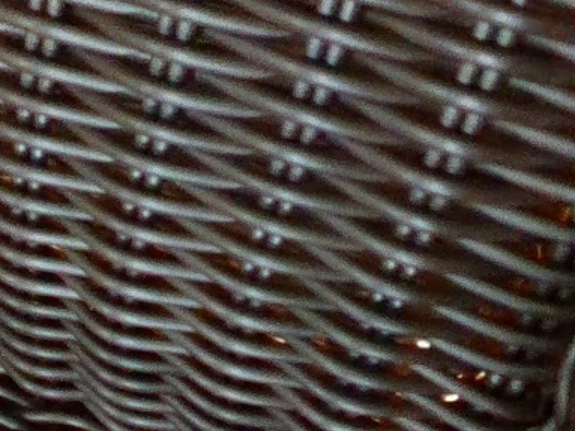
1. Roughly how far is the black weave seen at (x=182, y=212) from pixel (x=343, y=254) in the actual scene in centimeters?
About 2.9 cm, straight-line.
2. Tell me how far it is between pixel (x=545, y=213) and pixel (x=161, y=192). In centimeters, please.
Around 6.4 cm.
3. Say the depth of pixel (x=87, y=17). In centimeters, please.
About 15.2 cm from the camera.
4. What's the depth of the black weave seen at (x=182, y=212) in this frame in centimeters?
16.0 cm from the camera.
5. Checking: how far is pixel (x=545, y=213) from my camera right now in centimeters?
Estimated at 14.5 cm.
